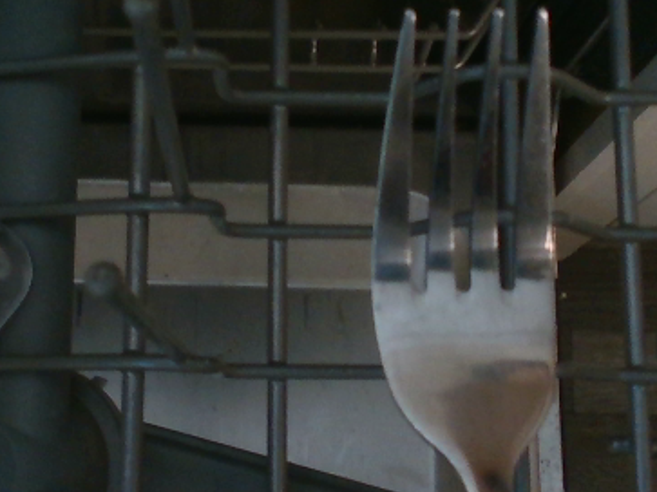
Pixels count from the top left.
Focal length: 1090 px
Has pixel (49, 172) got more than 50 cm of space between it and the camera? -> no
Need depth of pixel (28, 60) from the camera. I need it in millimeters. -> 230 mm
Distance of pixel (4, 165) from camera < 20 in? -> yes
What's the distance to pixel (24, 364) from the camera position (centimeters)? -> 22.3 cm
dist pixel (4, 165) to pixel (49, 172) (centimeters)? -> 1.0 cm
